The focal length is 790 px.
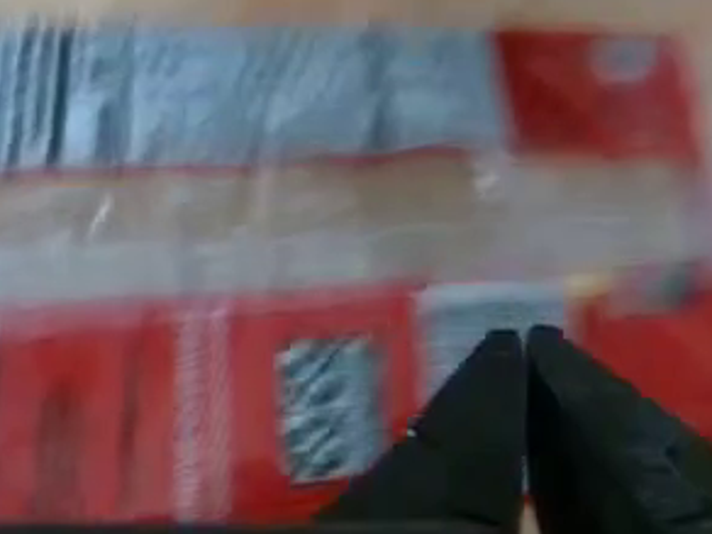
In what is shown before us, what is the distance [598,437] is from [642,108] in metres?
0.130

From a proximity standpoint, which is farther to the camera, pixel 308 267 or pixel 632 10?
pixel 632 10

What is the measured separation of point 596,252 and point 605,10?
2.69 inches

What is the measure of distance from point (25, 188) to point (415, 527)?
144mm

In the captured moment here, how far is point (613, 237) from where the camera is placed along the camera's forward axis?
6.56 inches

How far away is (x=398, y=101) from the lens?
176mm

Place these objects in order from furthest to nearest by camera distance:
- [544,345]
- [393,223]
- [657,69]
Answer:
[657,69] > [393,223] > [544,345]

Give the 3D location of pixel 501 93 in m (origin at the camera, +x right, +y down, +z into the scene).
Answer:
(0.034, -0.040, 0.179)

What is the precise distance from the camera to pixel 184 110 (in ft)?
0.564

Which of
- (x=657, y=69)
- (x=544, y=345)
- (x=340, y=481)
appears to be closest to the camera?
(x=544, y=345)

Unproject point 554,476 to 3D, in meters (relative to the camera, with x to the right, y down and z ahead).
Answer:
(0.022, 0.023, 0.084)

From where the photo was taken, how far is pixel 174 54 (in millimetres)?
177

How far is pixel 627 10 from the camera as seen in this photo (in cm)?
19.2

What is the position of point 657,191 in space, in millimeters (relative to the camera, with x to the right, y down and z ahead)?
(68, -17, 172)

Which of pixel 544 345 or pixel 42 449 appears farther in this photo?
pixel 42 449

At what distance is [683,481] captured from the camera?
0.206 ft

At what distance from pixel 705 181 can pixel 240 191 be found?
105 millimetres

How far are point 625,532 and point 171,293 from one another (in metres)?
0.110

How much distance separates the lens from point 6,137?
0.546 feet

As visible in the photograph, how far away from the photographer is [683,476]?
63 mm

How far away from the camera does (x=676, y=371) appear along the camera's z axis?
0.509ft

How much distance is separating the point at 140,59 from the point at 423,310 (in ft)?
0.271

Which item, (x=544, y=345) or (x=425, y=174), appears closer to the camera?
(x=544, y=345)
